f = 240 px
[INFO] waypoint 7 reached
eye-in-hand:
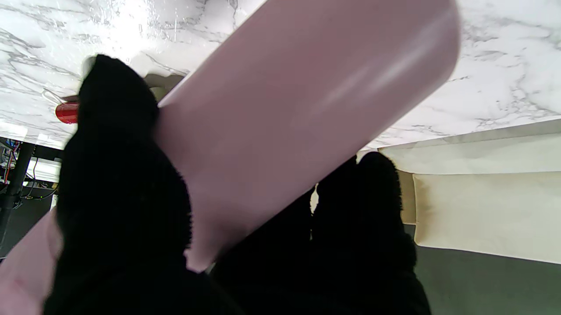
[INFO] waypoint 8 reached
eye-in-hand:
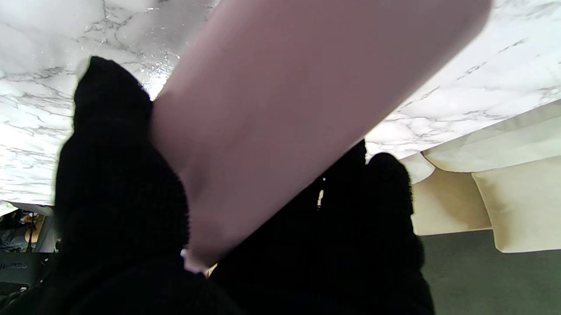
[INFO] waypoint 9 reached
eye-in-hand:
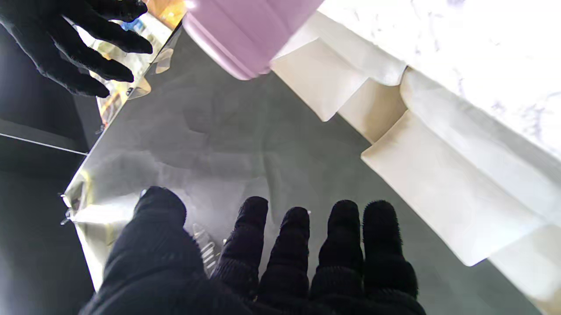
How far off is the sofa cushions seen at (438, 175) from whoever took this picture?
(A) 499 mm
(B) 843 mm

A

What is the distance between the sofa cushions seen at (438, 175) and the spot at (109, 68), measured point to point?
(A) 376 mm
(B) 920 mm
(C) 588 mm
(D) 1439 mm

C

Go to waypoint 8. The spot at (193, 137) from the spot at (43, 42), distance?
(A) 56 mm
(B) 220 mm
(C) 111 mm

B

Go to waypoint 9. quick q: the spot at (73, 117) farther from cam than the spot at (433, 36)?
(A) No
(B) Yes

B

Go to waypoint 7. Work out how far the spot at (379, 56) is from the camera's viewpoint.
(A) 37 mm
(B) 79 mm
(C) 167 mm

B

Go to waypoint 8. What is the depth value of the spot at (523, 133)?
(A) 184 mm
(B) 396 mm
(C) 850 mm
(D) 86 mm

B

